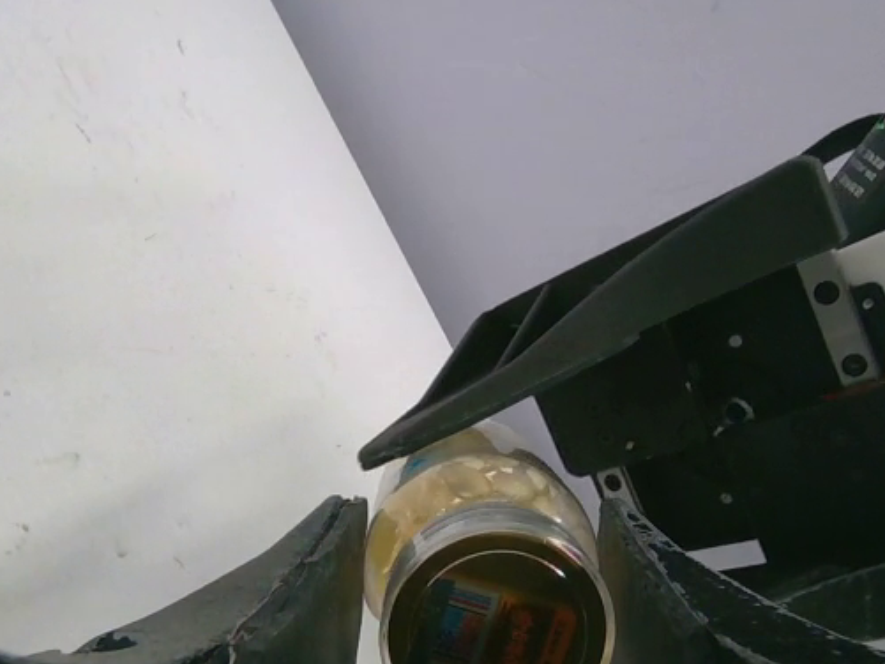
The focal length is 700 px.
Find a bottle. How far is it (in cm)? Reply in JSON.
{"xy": [486, 590], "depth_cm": 11.4}
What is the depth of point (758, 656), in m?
0.067
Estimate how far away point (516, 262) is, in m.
0.668
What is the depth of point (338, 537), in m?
0.117
